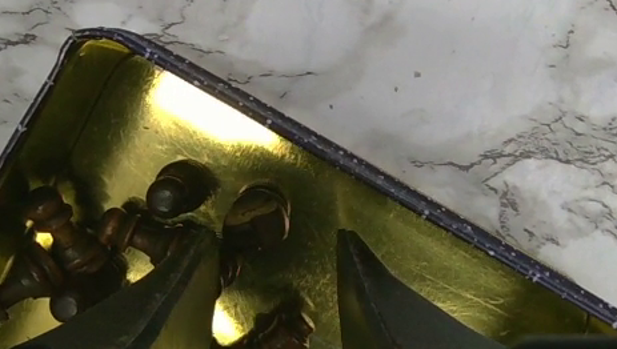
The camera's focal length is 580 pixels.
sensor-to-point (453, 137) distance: 18.1 centimetres
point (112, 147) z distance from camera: 17.7 centimetres
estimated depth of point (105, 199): 17.9 centimetres
